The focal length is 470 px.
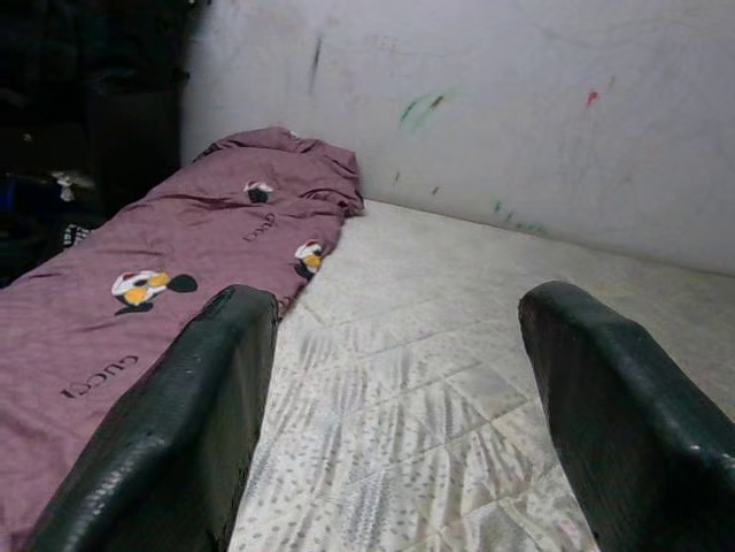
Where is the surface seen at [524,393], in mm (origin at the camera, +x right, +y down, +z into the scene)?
(243, 190, 732)

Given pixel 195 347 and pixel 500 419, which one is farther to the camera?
pixel 500 419

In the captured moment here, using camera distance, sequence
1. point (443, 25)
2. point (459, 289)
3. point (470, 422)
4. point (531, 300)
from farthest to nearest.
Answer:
point (443, 25) → point (459, 289) → point (470, 422) → point (531, 300)

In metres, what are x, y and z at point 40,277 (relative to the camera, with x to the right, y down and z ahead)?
(-0.556, 0.009, 0.792)

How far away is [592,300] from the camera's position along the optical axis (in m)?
0.088

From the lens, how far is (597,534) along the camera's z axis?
0.074m

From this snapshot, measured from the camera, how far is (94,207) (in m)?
1.171

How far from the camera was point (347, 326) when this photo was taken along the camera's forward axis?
816 millimetres

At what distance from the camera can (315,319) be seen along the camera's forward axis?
0.819 meters

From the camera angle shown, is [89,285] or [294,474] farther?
[89,285]

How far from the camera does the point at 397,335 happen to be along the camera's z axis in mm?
814

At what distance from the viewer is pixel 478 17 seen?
1151mm

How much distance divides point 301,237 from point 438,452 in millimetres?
573

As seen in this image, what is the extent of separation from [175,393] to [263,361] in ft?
0.107

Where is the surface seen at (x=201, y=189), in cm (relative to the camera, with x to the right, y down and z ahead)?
(-39.5, -19.6, 110.3)

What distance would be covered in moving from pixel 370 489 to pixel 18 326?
554 millimetres

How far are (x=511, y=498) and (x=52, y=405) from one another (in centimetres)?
56.0

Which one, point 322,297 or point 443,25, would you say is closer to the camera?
point 322,297

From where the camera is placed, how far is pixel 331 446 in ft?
1.932

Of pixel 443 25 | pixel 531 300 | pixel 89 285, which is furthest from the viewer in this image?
pixel 443 25

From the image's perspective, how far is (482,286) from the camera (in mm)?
1014

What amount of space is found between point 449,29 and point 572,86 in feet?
1.121

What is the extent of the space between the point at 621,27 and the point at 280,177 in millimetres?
893
